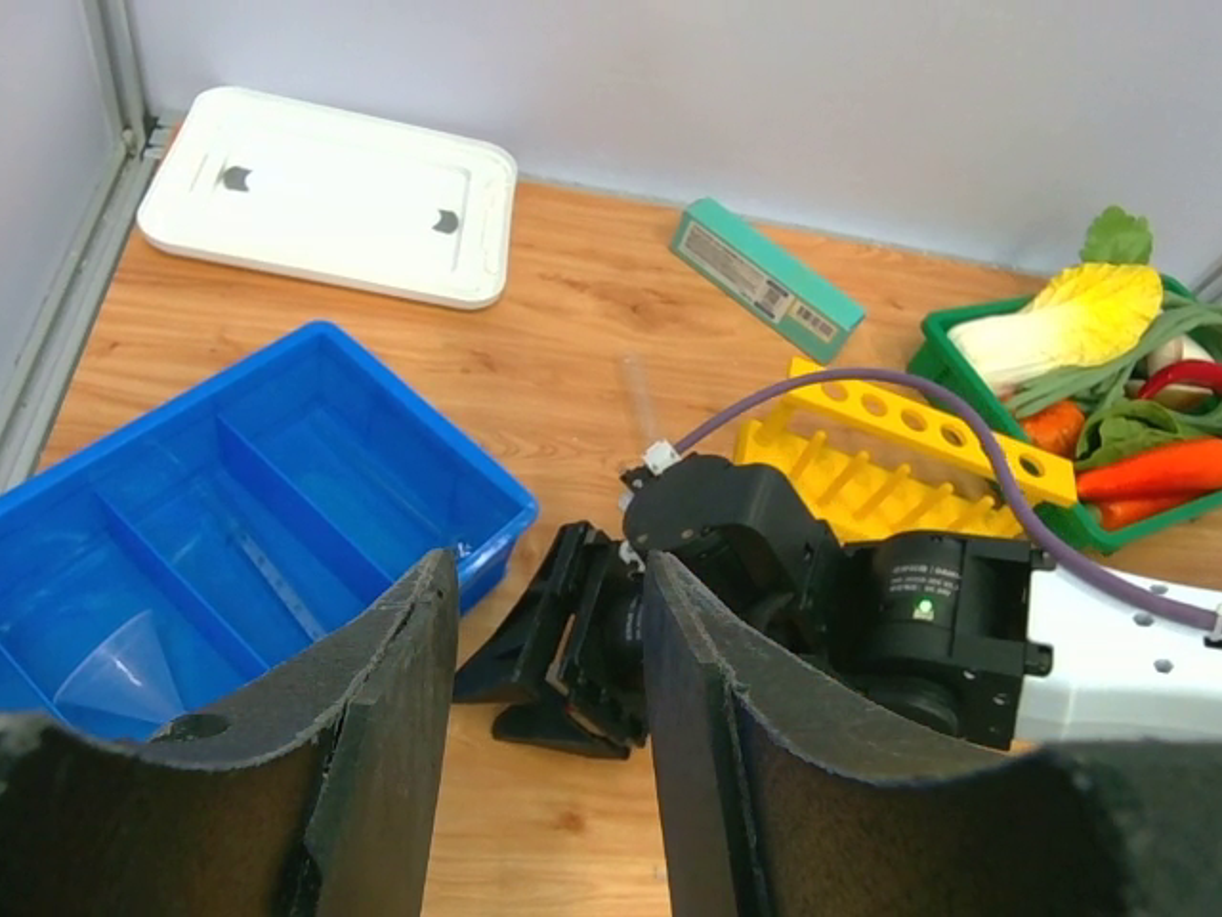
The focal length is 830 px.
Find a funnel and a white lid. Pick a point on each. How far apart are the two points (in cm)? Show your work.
Funnel: pixel (123, 686), depth ≈ 42.0 cm
White lid: pixel (314, 191), depth ≈ 72.3 cm
Offset in the image plane ≈ 35.4 cm
Depth offset = 72.3 - 42.0 = 30.3 cm
Straight-line distance = √(offset in the image plane² + depth offset²) = √(35.4² + 30.3²) = 46.6 cm
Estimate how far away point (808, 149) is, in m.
0.81
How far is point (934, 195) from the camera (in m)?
0.86
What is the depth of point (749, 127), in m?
0.79
